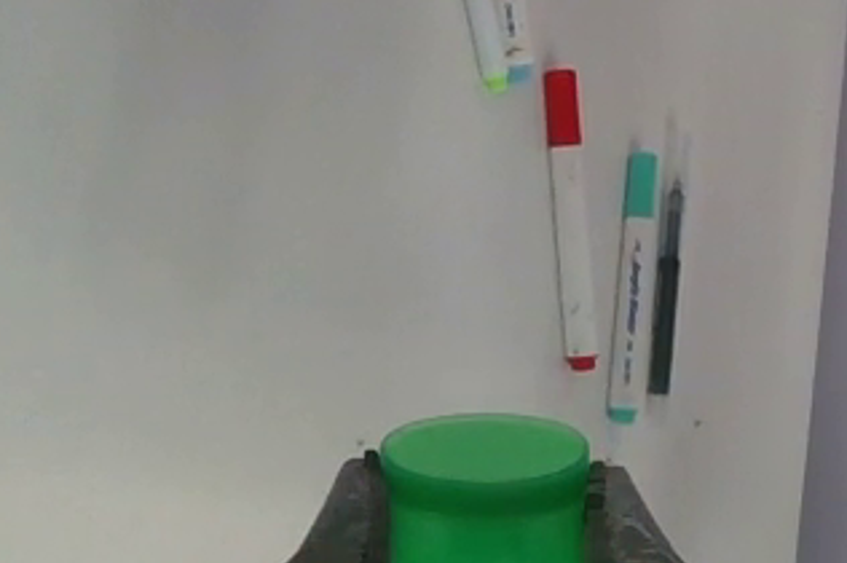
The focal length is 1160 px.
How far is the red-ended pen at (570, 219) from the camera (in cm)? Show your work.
Real size ≈ 12.4 cm
Endpoints: (558, 67), (582, 372)
Apparent size = √((582 − 558)² + (372 − 67)²) = 306 px
Depth = focal length × real size ÷ apparent size = 1160 × 12.4 ÷ 306 = 47.0 cm
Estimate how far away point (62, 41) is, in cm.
27.7
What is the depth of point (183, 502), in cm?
31.3
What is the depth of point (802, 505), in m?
0.786
